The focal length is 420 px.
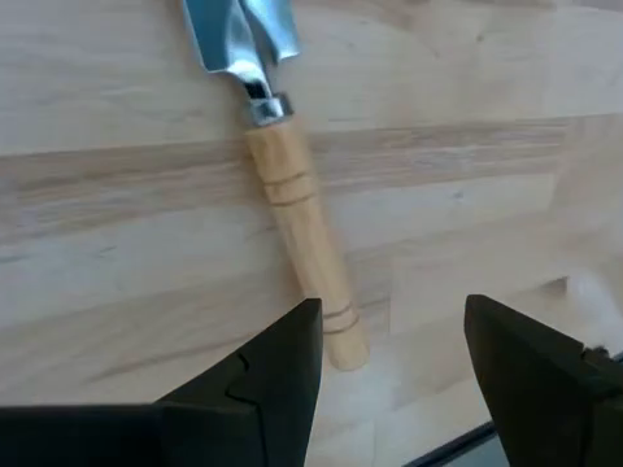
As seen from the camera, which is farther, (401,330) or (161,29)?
(401,330)

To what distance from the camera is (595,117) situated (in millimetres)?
198

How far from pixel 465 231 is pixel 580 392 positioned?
132mm

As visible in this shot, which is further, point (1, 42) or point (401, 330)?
point (401, 330)

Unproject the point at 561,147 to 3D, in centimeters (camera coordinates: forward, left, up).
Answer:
(19.4, -12.2, 4.2)

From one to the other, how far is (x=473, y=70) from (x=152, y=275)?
136 mm

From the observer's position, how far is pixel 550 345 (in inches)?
2.82

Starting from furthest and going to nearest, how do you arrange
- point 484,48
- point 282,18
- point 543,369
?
point 484,48 > point 282,18 > point 543,369

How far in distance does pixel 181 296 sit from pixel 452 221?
113 millimetres

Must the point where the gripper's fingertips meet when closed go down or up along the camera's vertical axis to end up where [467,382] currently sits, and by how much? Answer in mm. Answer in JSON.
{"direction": "down", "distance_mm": 62}

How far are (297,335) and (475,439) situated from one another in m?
0.223

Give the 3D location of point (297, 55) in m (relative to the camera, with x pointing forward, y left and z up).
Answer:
(0.128, 0.004, 0.054)

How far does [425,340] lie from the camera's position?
0.646 ft

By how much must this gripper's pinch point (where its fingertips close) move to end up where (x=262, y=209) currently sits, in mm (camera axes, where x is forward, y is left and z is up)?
(32, 36, 28)

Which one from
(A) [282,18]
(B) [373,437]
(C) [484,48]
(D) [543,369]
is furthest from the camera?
(B) [373,437]

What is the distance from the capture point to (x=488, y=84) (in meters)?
0.162

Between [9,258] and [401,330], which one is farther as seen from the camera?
[401,330]

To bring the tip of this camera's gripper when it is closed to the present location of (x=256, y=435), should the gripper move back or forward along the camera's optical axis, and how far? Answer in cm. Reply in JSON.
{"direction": "back", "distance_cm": 5.1}

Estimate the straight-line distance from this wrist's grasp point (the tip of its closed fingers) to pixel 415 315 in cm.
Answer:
8.6

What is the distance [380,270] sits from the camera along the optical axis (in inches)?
6.70

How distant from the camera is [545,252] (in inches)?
8.53

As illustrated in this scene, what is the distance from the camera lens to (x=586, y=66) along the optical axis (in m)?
0.183

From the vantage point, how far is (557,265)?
0.226 meters

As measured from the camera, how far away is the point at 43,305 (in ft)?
0.401

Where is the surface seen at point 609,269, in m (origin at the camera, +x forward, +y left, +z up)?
(0.253, -0.194, -0.023)

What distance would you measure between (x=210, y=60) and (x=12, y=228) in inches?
2.61

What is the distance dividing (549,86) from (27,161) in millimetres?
194
